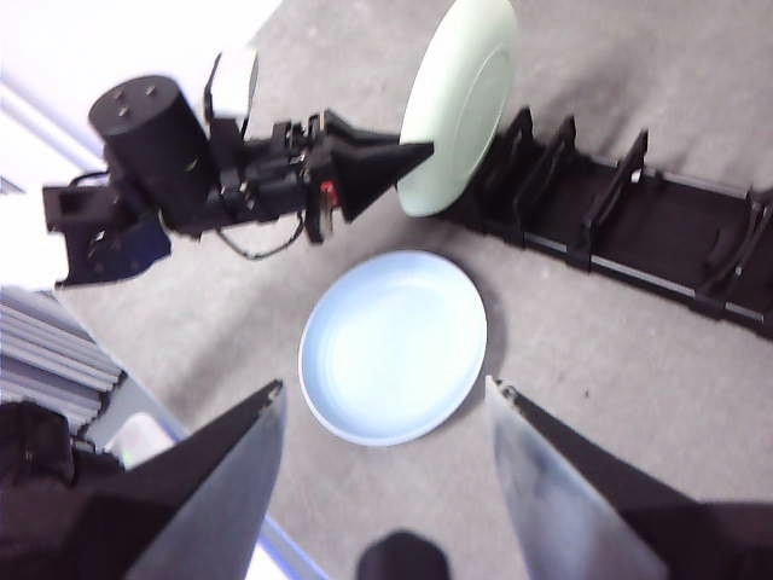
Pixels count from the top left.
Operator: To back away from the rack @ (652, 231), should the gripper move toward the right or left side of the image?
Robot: left
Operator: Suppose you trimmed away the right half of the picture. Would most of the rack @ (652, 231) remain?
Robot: no
